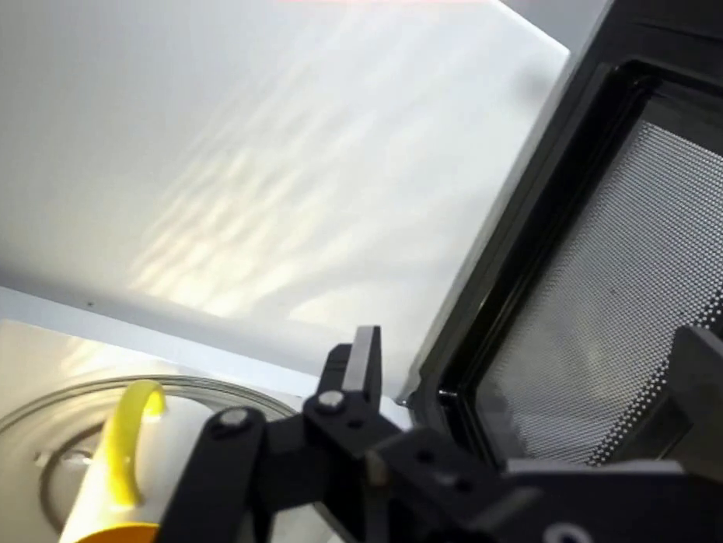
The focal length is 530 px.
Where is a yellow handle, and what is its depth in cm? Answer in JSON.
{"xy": [141, 401], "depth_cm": 30.5}
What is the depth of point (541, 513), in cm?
7.6
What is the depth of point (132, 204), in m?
0.34
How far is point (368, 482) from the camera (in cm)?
9.5
